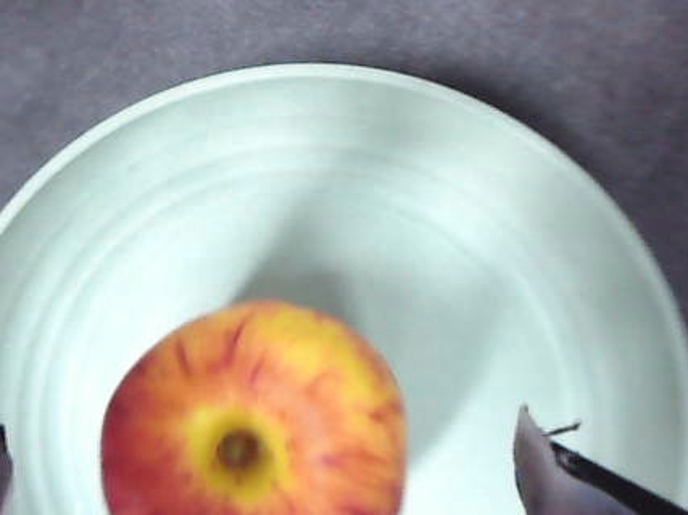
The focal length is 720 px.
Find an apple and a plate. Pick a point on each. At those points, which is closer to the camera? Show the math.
Apple: pixel (252, 444), depth: about 14.9 cm
Plate: pixel (374, 197), depth: about 20.2 cm
Compare the depths: 14.9 < 20.2
Closer to the camera: apple
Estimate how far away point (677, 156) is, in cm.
20.6
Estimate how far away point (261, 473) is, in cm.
14.8
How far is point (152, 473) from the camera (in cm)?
14.9
